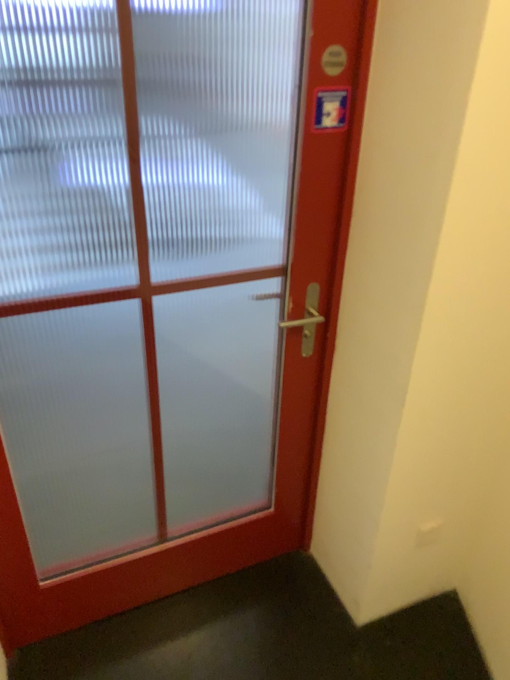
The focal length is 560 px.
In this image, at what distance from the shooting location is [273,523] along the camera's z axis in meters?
1.89

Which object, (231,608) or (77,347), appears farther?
(77,347)

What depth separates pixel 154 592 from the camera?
5.93 ft

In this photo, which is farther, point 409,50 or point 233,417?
point 233,417

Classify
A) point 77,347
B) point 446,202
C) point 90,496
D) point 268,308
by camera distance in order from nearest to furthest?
point 446,202
point 90,496
point 268,308
point 77,347

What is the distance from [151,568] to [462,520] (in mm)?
999

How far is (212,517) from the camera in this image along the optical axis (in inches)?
74.7

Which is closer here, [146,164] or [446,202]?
[446,202]

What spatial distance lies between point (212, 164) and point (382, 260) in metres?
1.38

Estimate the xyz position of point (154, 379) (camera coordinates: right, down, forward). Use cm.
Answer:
(-26, 12, 147)

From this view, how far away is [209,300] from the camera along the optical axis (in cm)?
277

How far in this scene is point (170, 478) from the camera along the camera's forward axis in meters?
2.32

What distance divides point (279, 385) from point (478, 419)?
561mm

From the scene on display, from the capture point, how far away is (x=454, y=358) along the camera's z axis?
1.34 meters

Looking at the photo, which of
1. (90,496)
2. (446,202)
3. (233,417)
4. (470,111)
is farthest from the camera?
(233,417)

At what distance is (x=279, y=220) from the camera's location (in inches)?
88.0

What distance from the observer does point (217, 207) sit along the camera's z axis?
2525 mm

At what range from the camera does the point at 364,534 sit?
1.62 m

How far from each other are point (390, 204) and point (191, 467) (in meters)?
1.55

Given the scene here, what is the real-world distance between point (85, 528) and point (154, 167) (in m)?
1.64

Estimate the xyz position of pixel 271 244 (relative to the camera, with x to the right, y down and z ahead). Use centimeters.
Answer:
(7, -37, 231)

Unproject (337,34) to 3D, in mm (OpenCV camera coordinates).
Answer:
(179, -640, 1192)

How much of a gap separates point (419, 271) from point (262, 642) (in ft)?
4.09
